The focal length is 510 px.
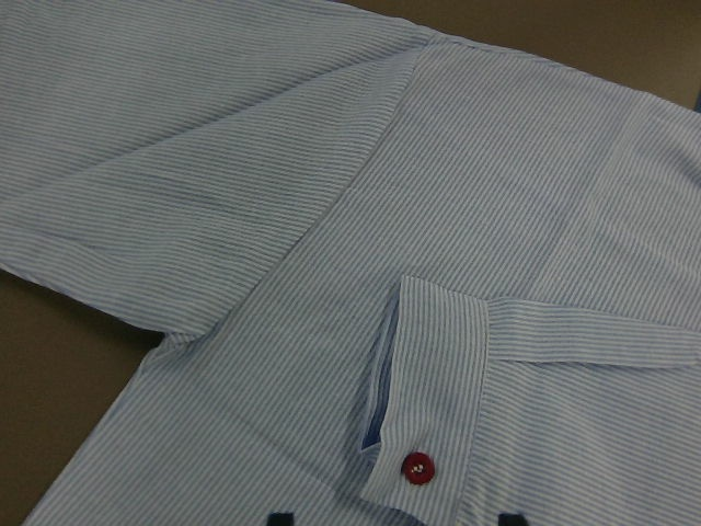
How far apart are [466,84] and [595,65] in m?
0.083

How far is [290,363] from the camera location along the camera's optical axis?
9.03 inches

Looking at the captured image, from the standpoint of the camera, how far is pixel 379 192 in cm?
26.3

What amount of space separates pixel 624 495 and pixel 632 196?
0.152 meters

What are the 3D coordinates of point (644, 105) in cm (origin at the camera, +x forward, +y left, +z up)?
(29.6, -17.2, 9.1)

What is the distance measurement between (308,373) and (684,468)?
175 millimetres

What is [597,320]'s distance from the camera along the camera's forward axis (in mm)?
248

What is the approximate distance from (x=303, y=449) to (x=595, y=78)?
0.265 metres

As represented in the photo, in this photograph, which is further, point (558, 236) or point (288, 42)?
point (288, 42)

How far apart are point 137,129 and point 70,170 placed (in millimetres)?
39

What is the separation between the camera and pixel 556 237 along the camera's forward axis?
26.2cm

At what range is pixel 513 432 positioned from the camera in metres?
0.226

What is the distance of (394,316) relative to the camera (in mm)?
242

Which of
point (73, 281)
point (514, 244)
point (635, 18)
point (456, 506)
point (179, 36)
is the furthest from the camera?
point (635, 18)

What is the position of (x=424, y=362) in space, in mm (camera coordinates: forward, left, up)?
(233, -33, -46)

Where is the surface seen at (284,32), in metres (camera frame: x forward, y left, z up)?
(0.296, 0.039, 0.134)

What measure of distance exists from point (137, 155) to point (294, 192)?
0.270ft

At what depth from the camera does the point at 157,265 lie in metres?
0.239

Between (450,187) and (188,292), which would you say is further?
(450,187)

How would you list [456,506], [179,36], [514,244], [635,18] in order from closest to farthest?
[456,506], [514,244], [179,36], [635,18]

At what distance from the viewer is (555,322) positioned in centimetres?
24.6

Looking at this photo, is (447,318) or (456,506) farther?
(447,318)

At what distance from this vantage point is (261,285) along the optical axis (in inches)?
9.44
